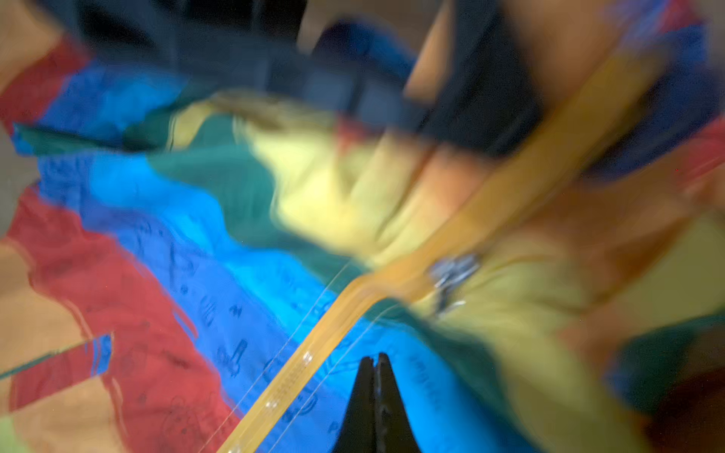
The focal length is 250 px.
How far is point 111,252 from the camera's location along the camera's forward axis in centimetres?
18.6

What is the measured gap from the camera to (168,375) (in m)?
0.162

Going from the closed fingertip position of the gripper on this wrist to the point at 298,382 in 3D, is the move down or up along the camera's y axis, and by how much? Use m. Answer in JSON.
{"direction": "down", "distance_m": 0.038}

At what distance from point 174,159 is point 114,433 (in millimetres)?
170

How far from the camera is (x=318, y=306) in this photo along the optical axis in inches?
6.30

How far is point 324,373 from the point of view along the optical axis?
15.2 centimetres

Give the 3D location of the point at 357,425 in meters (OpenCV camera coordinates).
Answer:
(-0.002, 0.047, 0.065)

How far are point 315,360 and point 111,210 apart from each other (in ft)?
0.621

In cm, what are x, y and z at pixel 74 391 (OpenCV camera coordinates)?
(-18.9, 10.1, 16.6)

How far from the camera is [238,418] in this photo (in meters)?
0.151

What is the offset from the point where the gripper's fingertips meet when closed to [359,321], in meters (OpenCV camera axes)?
(-0.003, 0.004, 0.060)

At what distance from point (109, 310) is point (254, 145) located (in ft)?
0.485

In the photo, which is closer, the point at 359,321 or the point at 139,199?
the point at 359,321

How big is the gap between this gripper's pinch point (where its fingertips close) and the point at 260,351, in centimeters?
9.4

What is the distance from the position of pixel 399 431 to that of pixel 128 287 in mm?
211

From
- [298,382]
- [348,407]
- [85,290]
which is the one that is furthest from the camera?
[85,290]

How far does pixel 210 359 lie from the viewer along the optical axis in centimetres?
16.2

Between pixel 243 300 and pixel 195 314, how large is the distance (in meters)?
0.035

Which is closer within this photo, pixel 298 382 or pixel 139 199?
pixel 298 382

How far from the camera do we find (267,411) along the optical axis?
0.151 meters

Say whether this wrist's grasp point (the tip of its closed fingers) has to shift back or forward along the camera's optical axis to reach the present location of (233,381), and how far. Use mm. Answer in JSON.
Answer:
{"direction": "forward", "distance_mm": 61}

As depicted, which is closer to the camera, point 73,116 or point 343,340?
point 343,340

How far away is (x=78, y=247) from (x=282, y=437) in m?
0.200

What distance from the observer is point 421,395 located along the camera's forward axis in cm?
13.8

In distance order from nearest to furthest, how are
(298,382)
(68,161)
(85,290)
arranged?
(298,382) → (85,290) → (68,161)

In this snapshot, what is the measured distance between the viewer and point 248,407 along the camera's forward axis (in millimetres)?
152

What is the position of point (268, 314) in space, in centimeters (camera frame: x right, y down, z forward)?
(-6.1, 5.3, 16.3)
